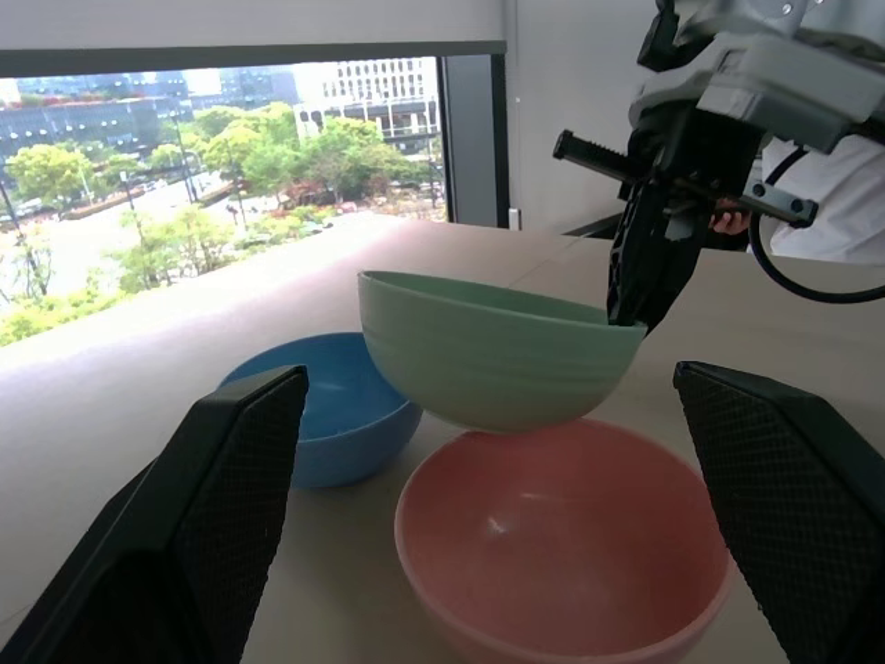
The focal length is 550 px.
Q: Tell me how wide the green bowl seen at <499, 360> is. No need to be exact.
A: The width across the green bowl seen at <499, 360> works out to 11 centimeters.
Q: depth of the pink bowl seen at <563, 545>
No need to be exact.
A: In camera coordinates, the pink bowl seen at <563, 545> has a depth of 26 centimeters.
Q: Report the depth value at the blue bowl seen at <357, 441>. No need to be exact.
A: In camera coordinates, the blue bowl seen at <357, 441> has a depth of 29 centimeters.
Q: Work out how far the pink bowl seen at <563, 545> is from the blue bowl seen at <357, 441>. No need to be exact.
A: The distance of the pink bowl seen at <563, 545> from the blue bowl seen at <357, 441> is about 12 centimeters.
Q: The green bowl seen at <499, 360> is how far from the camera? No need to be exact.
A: The camera sees the green bowl seen at <499, 360> at a depth of 21 centimeters.
